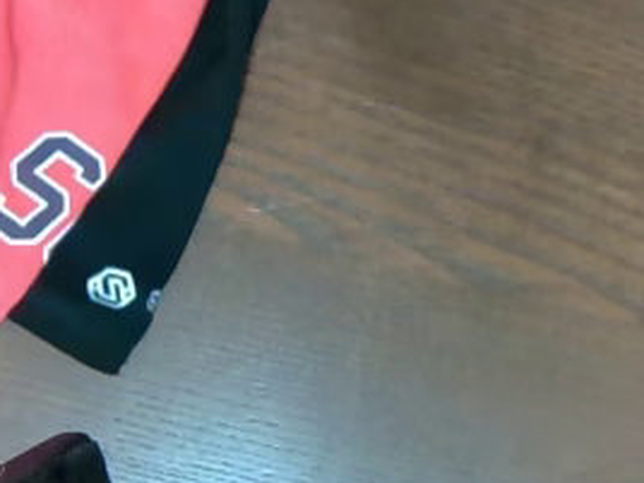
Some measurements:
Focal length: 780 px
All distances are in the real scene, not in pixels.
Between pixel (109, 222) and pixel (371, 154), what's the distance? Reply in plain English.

I'd say 11.5 cm.

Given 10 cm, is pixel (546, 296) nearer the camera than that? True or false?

False.

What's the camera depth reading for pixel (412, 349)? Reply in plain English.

Its depth is about 35.5 cm.

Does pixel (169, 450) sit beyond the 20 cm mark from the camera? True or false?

True.

